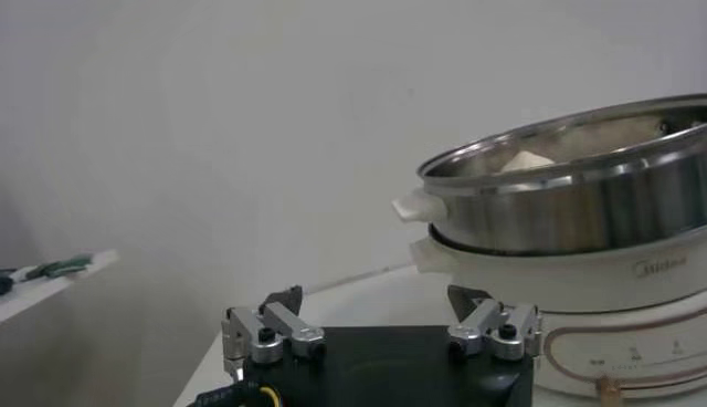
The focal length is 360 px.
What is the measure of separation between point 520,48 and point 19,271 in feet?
3.102

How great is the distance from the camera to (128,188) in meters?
0.689

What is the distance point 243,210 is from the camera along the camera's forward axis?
70.5 cm

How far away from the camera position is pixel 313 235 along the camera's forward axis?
71.9 cm

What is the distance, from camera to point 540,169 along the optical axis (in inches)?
10.85

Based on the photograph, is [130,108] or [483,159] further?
[130,108]

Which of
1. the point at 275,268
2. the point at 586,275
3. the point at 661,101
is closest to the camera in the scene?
the point at 586,275

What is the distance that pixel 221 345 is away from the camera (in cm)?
63.0

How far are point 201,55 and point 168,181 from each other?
24.0 cm

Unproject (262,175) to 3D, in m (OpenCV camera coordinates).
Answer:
(-0.180, -0.060, 0.691)

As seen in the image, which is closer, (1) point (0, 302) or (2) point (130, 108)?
(1) point (0, 302)

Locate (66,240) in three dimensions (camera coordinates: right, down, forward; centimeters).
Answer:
(-57.3, 6.6, 70.9)

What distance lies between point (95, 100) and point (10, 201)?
26.5cm

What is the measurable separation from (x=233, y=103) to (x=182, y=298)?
40.6 cm

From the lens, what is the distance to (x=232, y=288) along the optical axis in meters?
0.740

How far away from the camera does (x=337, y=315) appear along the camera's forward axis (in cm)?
61.8

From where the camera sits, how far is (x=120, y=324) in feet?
2.465

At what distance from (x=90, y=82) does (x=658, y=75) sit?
1.042 metres

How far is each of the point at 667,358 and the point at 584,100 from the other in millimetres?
539

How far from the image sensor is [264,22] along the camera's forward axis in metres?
0.633

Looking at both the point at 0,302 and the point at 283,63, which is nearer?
the point at 0,302

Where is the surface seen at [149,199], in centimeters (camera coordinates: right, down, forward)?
(-40.0, -1.4, 69.6)

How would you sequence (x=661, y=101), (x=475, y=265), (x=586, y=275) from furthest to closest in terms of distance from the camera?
(x=661, y=101)
(x=475, y=265)
(x=586, y=275)
